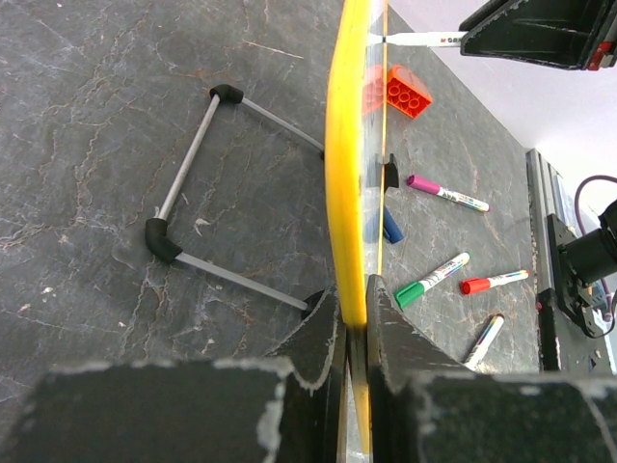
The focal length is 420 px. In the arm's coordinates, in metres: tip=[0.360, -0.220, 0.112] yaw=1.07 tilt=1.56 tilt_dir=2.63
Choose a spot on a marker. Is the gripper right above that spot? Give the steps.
Marker: pixel (415, 289)
Going straight down, the gripper lands at: (241, 373)
Error right in the image ≈ 0.127 m
Error up in the image ≈ 0.092 m
Image right, in the arm's axes = (cos(yaw), sin(yaw)) = (cos(1.07), sin(1.07)) = (0.480, 0.877)
Image up, in the arm's axes = (-sin(yaw), cos(yaw)) = (-0.877, 0.480)
Move = error right × image right + error up × image up = 0.127 × (0.480, 0.877) + 0.092 × (-0.877, 0.480) = (-0.020, 0.156) m
Target = tip + move = (0.360, -0.220) + (-0.020, 0.156) = (0.340, -0.064) m
Length of the move = √((-0.020)² + 0.156²) = 0.157 m
Lined up (within 0.02 m)? 0.157 ≥ 0.02, so no
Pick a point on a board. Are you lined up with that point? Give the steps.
Board: pixel (353, 94)
Going straight down, the gripper lands at: (241, 373)
Error right in the image ≈ -0.050 m, ignoring height (the point only appears right of the landing spot because of the viewpoint)
Error up in the image ≈ -0.015 m, ignoring height (the point only appears above the landing spot because of the viewpoint)
Image right, in the arm's axes = (cos(yaw), sin(yaw)) = (cos(1.07), sin(1.07)) = (0.480, 0.877)
Image up, in the arm's axes = (-sin(yaw), cos(yaw)) = (-0.877, 0.480)
Move = error right × image right + error up × image up = -0.050 × (0.480, 0.877) + (-0.015) × (-0.877, 0.480) = (-0.011, -0.051) m
Target = tip + move = (0.360, -0.220) + (-0.011, -0.051) = (0.349, -0.271) m
Length of the move = √((-0.011)² + (-0.051)²) = 0.052 m
Lined up (within 0.02 m)? 0.052 ≥ 0.02, so no
